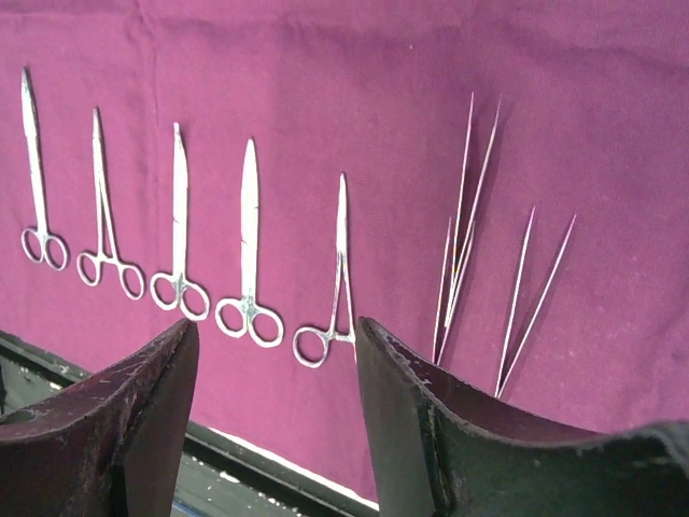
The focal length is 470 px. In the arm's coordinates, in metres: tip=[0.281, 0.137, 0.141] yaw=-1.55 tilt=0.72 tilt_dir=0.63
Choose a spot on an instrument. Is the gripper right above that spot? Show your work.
Instrument: at (176, 279)
Where the gripper would land: (382, 239)
Error right in the picture ≈ -0.148 m
Error up in the picture ≈ -0.047 m
Picture right, in the arm's axes = (cos(yaw), sin(yaw)) = (cos(-1.55), sin(-1.55)) = (0.021, -1.000)
Picture up, in the arm's axes = (-sin(yaw), cos(yaw)) = (1.000, 0.021)
Move = error right · picture right + error up · picture up = -0.148 · (0.021, -1.000) + (-0.047) · (1.000, 0.021) = (-0.050, 0.147) m
Target = tip + move = (0.281, 0.137) + (-0.050, 0.147) = (0.231, 0.284) m
Length of the move = √((-0.050)² + 0.147²) = 0.155 m
Lined up (within 0.02 m)? 0.155 ≥ 0.02, so no
